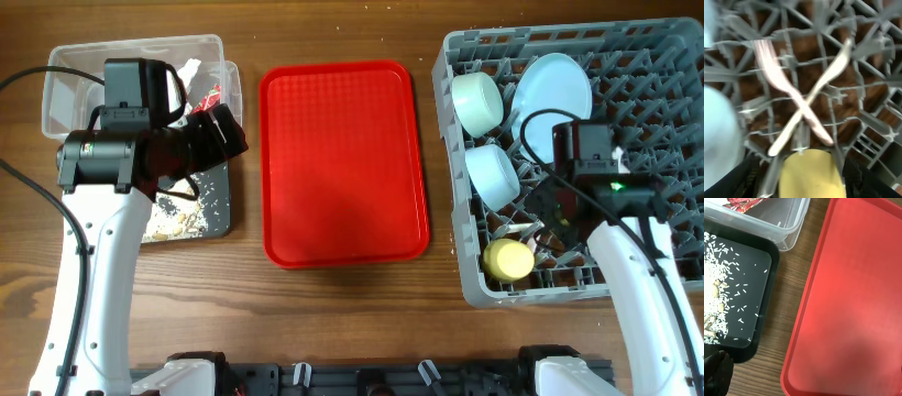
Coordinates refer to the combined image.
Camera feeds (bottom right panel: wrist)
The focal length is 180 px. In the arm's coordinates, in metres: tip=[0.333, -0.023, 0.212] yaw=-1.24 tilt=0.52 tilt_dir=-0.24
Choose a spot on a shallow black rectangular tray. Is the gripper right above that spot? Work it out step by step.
Shallow black rectangular tray: pixel (765, 308)
Where the gripper would land: (779, 313)
Offset right in the image ≈ -0.023 m
Offset up in the image ≈ 0.010 m
Image right, in the arm's axes = (cos(yaw), sin(yaw)) = (cos(-1.24), sin(-1.24)) = (0.325, -0.946)
Image up, in the arm's axes = (-sin(yaw), cos(yaw)) = (0.946, 0.325)
Move = offset right · image right + offset up · image up = -0.023 · (0.325, -0.946) + 0.010 · (0.946, 0.325) = (0.002, 0.025) m
New position = tip + move = (0.333, -0.023) + (0.002, 0.025) = (0.335, 0.002) m
Length of the move = √(0.002² + 0.025²) = 0.025 m
Lined up (within 0.02 m)? 0.025 ≥ 0.02, so no
